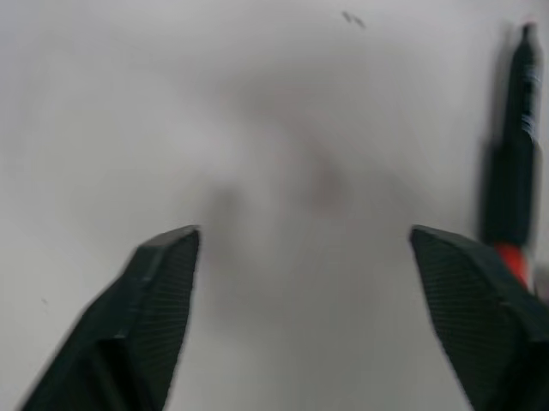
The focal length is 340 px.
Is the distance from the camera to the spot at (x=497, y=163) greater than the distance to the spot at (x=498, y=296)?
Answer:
yes
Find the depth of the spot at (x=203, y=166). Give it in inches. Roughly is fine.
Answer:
5 inches.
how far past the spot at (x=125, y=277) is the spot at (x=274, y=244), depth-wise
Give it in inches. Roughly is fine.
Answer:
Close to 2 inches.
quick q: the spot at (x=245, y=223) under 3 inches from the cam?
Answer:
no
